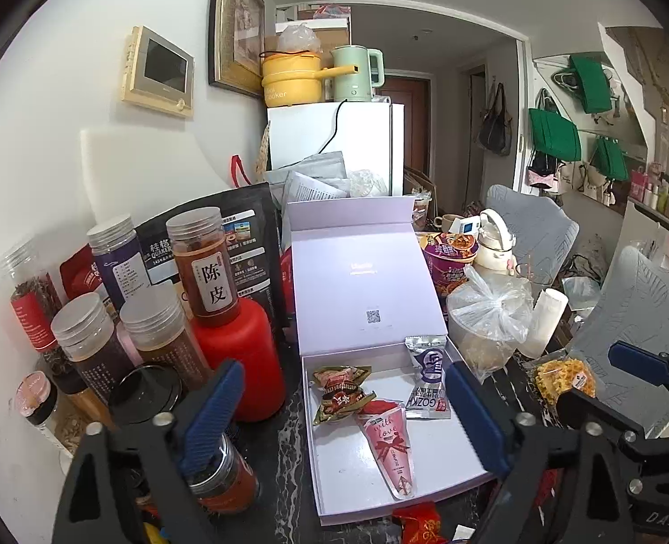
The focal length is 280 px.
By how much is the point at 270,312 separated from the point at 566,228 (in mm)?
719

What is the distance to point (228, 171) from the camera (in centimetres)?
74.5

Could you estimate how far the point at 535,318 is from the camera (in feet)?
1.203

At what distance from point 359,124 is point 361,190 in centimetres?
35.7

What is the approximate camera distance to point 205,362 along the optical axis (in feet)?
0.784

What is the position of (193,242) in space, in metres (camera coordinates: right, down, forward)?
(-0.132, -0.029, 0.233)

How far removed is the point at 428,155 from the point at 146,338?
158.67 inches

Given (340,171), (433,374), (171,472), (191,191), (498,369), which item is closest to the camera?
(171,472)

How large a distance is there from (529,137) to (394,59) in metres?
2.066

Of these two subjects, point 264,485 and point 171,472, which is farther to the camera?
point 264,485

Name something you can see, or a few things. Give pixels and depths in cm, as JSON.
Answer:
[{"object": "pink cone-shaped packet", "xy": [389, 447], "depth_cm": 27.5}, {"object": "pale lilac gift box", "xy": [431, 487], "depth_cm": 22.9}, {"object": "dark marbled tabletop", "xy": [281, 487], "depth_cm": 24.4}]

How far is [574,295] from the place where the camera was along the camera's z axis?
1.265 m

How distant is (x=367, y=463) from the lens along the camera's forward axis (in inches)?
10.55

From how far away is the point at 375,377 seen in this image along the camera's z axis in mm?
389

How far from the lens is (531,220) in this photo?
2.218 ft

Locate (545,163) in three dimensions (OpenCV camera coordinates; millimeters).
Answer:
(1475, -793, 1398)

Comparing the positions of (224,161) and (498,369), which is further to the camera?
(224,161)

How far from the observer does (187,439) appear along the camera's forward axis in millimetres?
65
